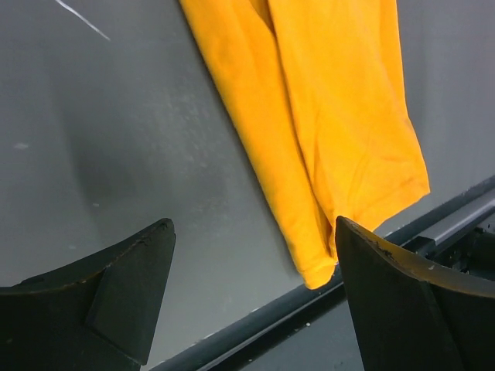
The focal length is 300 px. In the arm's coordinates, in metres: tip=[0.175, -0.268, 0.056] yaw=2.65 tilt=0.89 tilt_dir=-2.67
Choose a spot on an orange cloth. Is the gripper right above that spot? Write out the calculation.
Orange cloth: at (306, 73)
Spot straight below the gripper: (212, 207)
Offset right in the picture ≈ 0.059 m
Offset up in the picture ≈ 0.081 m
Picture right, in the arm's axes = (cos(yaw), sin(yaw)) = (cos(2.65), sin(2.65)) = (-0.882, 0.472)
Picture up, in the arm's axes = (-sin(yaw), cos(yaw)) = (-0.472, -0.882)
Move = offset right × picture right + offset up × picture up = 0.059 × (-0.882, 0.472) + 0.081 × (-0.472, -0.882) = (-0.090, -0.044) m
Goal = tip + move = (0.175, -0.268) + (-0.090, -0.044) = (0.085, -0.312) m
Length of the move = √((-0.090)² + (-0.044)²) = 0.100 m
Lined up (within 0.02 m)? 0.100 ≥ 0.02, so no
